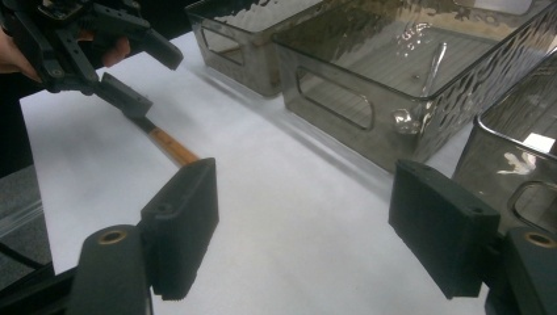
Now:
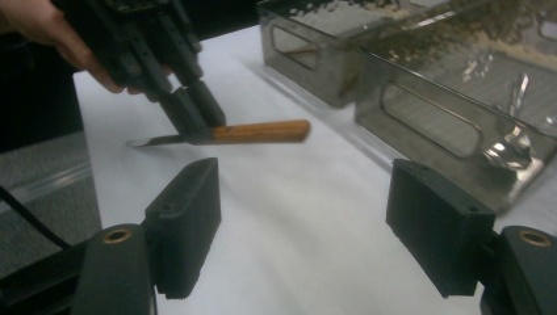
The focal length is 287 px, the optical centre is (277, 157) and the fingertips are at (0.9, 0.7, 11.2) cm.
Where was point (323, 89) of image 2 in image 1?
[255, 82]
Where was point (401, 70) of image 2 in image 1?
[305, 55]
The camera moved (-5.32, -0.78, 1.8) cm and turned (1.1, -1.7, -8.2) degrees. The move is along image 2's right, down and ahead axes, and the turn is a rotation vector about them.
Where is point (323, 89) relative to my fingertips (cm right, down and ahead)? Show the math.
Same point in image 1: (255, 82)
Lens distortion: small
Without the rotation = (255, 82) rotated by (-1.1, 1.7, 8.2) degrees = (274, 86)
Shift in x = 274 - 323 = -49 px
Pixels from centre = 274 - 277 = -3 px
Depth = (focal length · move right - pixels from centre · move ahead) / shift = (287 · (-5.32) - (-3) · 1.8) / (-49) = (-1526.84 - (-5.4)) / (-49) = -1521.44 / (-49) = 31.0 cm
Right of the camera = (x - centre x) · depth / focal length = (323 - 277) · 31.0 / 287 = 5.0 cm
Down from the camera = (y - centre y) · depth / focal length = (89 - 157) · 31.0 / 287 = -7.3 cm
Offset = (right, down, depth) - fingertips = (5.0, -7.3, 31.0) - (0.9, 0.7, 11.2) = (4.1, -8.0, 19.8) cm
If I closed now, would that point be between the fingertips? no
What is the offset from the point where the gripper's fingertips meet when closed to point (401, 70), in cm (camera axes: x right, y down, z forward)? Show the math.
Same point in image 1: (305, 55)
Lens distortion: small
Without the rotation = (305, 55) rotated by (-1.1, 1.7, 8.2) degrees = (327, 66)
Shift in x = 327 - 401 = -74 px
Pixels from centre = 327 - 277 = 50 px
Depth = (focal length · move right - pixels from centre · move ahead) / shift = (287 · (-5.32) - 50 · 1.8) / (-74) = (-1526.84 - 90) / (-74) = -1616.84 / (-74) = 21.8 cm
Right of the camera = (x - centre x) · depth / focal length = (401 - 277) · 21.8 / 287 = 9.4 cm
Down from the camera = (y - centre y) · depth / focal length = (70 - 157) · 21.8 / 287 = -6.6 cm
Offset = (right, down, depth) - fingertips = (9.4, -6.6, 21.8) - (0.9, 0.7, 11.2) = (8.5, -7.3, 10.6) cm
If I closed now, would that point be between the fingertips? no
